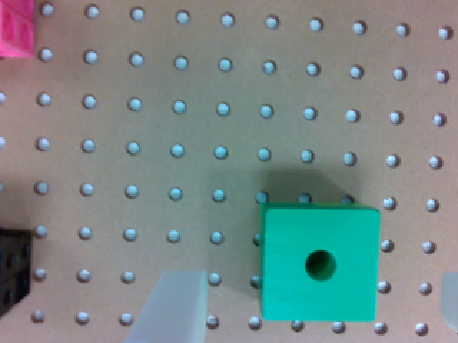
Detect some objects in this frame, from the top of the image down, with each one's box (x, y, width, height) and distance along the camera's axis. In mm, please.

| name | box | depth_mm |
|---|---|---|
| pink block | [0, 1, 34, 56] | 229 |
| green cube | [259, 203, 122, 119] | 249 |

